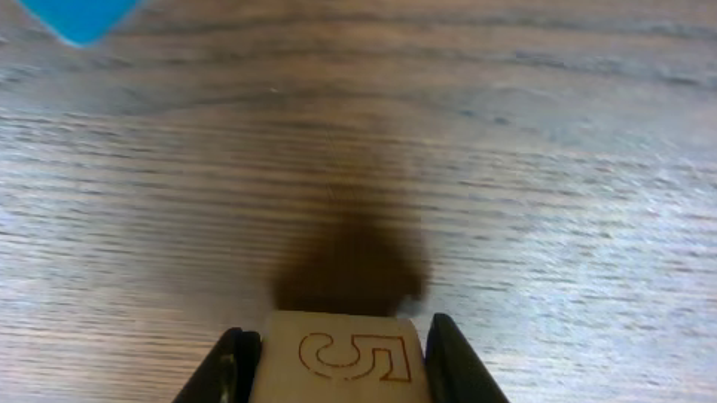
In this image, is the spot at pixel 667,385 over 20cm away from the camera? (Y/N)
N
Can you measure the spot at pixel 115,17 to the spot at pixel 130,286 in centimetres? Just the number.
5.6
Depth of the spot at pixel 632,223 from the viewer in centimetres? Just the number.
9.2
